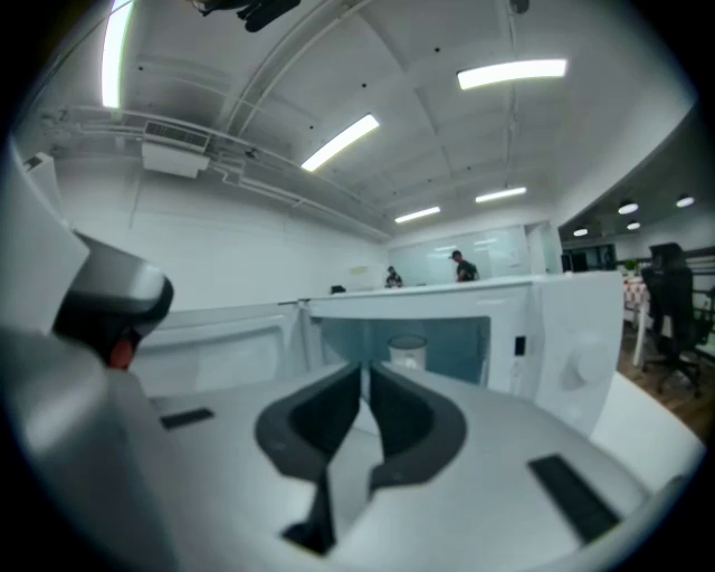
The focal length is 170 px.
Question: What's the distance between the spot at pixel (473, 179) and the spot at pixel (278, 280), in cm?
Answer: 509.2 cm.

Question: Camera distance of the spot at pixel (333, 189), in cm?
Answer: 383.5 cm.

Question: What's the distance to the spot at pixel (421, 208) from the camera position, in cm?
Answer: 500.3 cm.

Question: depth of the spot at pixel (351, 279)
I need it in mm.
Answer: 302 mm.

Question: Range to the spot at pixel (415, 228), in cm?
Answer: 545.2 cm.

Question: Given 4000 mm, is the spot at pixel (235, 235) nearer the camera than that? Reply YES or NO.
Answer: YES.

